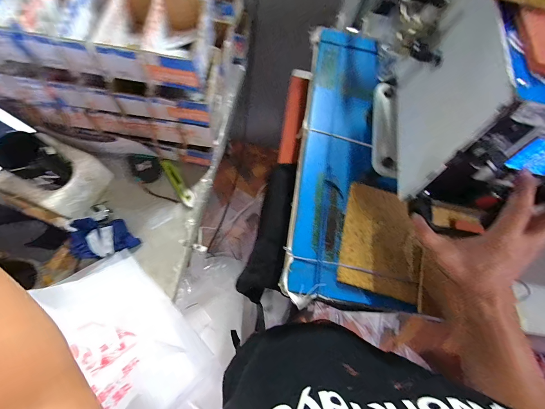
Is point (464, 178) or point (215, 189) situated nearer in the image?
point (464, 178)

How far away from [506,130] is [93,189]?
2.583ft

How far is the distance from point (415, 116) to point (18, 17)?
0.663m

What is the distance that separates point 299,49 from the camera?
2.848 ft

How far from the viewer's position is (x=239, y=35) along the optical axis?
0.817 m

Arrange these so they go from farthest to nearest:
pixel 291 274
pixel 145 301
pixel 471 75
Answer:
1. pixel 145 301
2. pixel 291 274
3. pixel 471 75

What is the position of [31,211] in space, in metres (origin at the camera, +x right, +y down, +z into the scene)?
(-0.500, 0.015, 0.510)

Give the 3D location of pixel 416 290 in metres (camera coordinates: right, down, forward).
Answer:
(0.242, 0.144, 0.414)

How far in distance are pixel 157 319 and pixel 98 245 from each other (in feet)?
0.709

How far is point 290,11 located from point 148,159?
0.660 m

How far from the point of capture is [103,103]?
1.702 feet

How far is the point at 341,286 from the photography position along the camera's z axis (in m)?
0.411

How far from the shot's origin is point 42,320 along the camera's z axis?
0.257 m

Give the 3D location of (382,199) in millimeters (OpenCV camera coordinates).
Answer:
(203, -9, 455)

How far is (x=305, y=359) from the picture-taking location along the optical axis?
33.6 cm

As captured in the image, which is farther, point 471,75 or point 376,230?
point 376,230

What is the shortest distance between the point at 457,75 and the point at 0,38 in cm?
68.7

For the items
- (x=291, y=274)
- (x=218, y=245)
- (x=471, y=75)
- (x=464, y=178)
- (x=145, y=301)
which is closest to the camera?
(x=471, y=75)

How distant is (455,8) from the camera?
1.007ft

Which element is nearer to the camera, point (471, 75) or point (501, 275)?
point (471, 75)

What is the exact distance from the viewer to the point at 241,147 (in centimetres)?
150.6

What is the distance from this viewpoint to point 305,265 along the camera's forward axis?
1.356 ft

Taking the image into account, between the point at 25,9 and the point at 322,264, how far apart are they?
0.670 m
